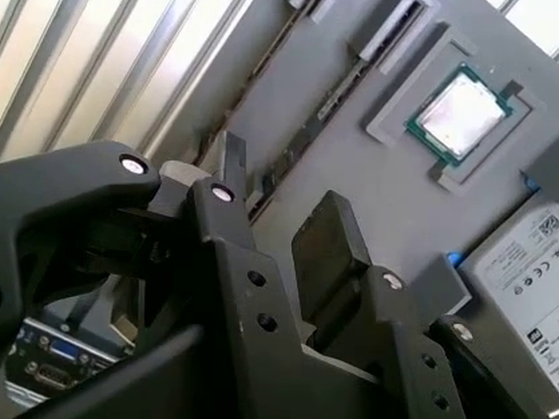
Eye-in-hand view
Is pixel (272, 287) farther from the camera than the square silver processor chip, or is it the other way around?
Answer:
the square silver processor chip
